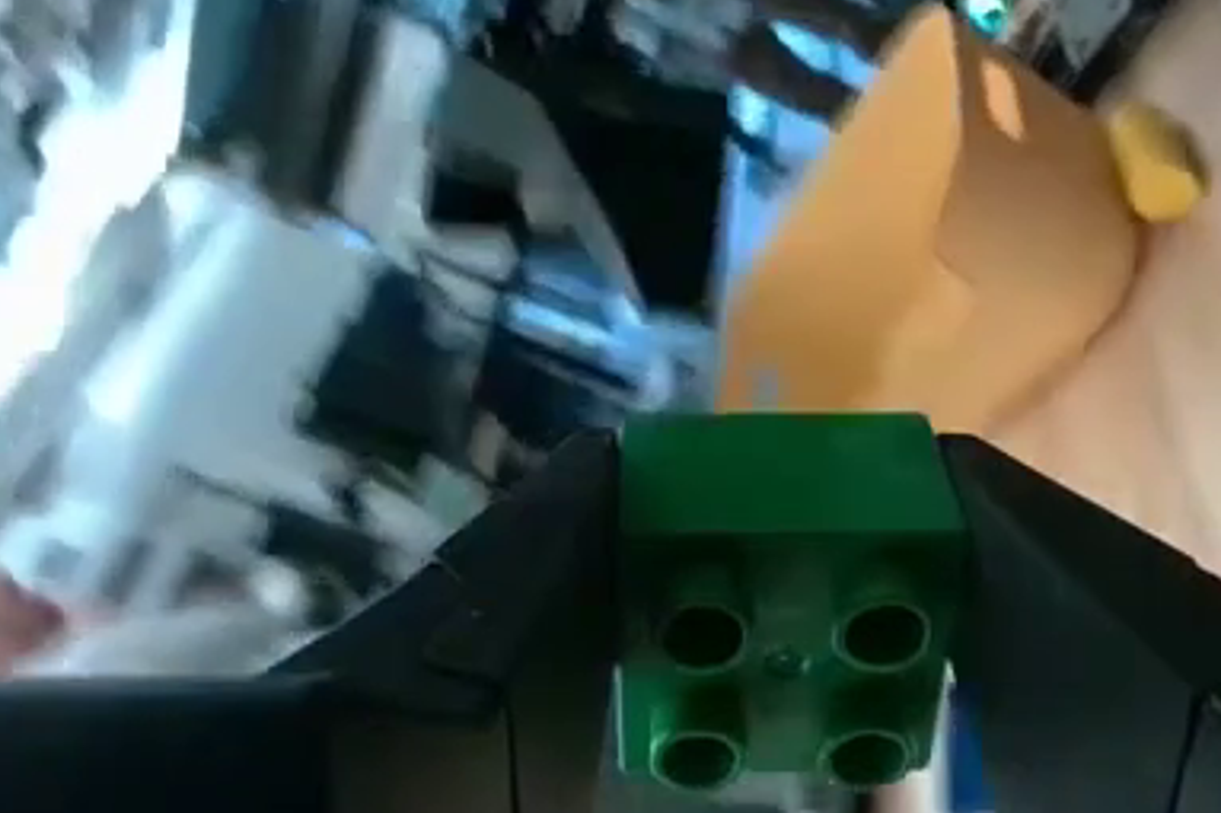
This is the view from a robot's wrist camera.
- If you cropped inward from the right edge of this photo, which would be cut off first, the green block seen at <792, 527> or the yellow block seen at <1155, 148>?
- The yellow block.
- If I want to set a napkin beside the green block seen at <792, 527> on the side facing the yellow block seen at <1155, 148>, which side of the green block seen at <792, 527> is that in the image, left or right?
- Right.
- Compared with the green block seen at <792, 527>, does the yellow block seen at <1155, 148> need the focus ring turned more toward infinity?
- Yes.
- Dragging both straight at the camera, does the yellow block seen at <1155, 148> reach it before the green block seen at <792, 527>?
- No.
